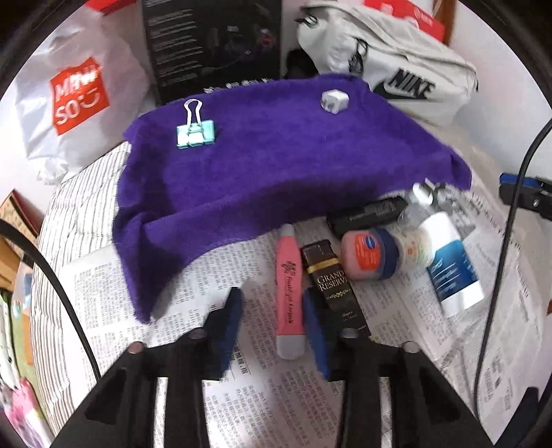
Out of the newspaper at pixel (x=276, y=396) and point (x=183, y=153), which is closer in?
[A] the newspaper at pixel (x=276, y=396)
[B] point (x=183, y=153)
[A]
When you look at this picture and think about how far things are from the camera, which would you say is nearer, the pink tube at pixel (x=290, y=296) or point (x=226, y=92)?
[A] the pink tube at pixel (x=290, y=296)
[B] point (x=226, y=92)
[A]
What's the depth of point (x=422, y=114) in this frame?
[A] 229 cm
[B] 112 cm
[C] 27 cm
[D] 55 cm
[C]
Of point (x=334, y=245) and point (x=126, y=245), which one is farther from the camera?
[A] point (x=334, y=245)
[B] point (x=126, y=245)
[A]
